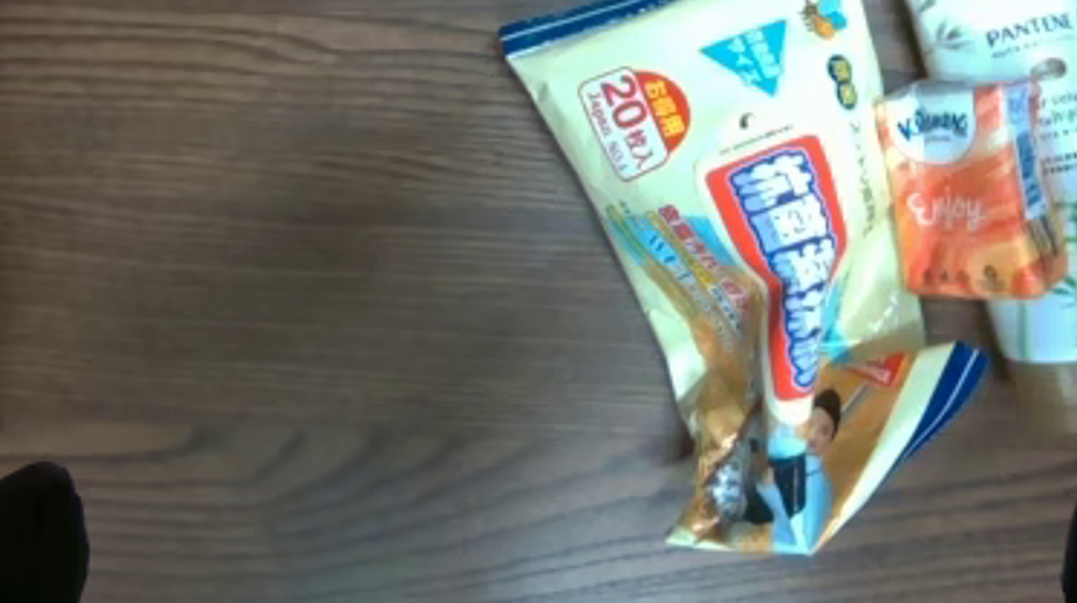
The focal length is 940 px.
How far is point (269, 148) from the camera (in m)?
0.36
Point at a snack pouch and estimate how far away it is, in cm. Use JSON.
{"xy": [705, 79], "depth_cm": 32.5}
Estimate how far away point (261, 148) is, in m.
0.36
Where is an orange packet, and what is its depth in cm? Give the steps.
Location: (974, 203)
Edges: (953, 82), (990, 298)
Apparent size = √((990 − 953)² + (298 − 82)²) = 219 px
Real size ≈ 7.7 cm
Distance = focal length × real size ÷ apparent size = 940 × 7.7 ÷ 219 = 33.1 cm
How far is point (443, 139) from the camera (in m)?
0.36
